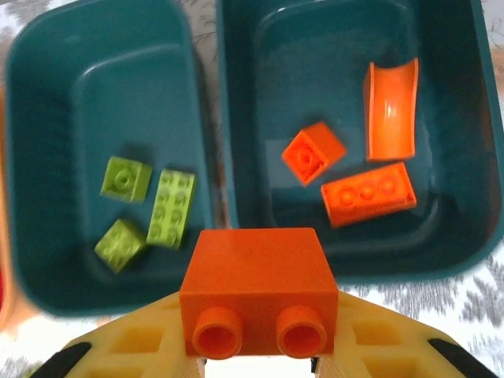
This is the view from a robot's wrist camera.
Counting items across the picture from one side, which side, left or right, should you count from for the small orange plastic brick @ (379, 192) to be counted before the orange lego @ (260, 289)? right
Does moving the orange lego @ (260, 289) leftward, as the camera sees it, eat into the gap between it and the small orange plastic brick @ (379, 192)? no
Would the camera flash's light be weaker by the time it reached the orange lego @ (260, 289) than at the green lego @ (127, 179)? no
If you scatter-plot the objects' pixel coordinates on matplotlib's default y-up axes without inverting them, which of the orange lego @ (260, 289) or the green lego @ (127, 179) is plotted lower? the green lego
Rejecting the object shown higher in the frame, which of the small orange plastic brick @ (379, 192) or the orange lego @ (260, 289) would be chosen? the orange lego
